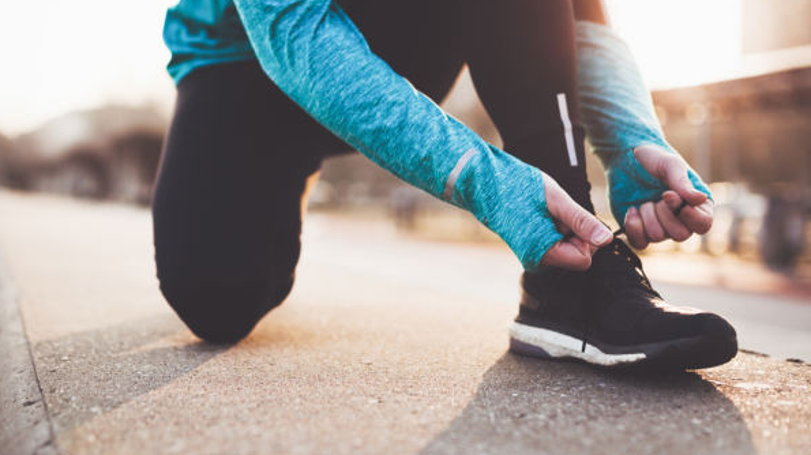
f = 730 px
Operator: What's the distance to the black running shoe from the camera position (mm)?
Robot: 766 mm
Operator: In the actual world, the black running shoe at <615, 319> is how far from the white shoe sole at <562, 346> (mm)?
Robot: 84 mm
